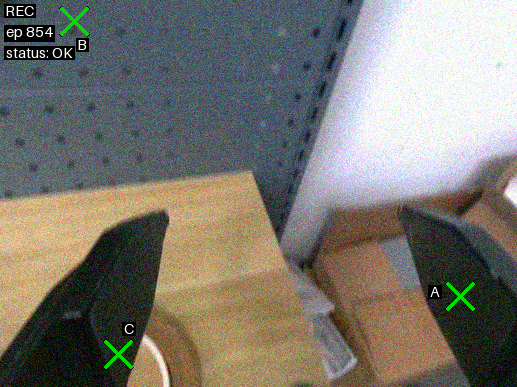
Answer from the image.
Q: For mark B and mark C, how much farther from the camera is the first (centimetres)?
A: 10.7 cm.
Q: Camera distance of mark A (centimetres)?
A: 7.6 cm.
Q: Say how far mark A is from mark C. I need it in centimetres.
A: 7.6 cm.
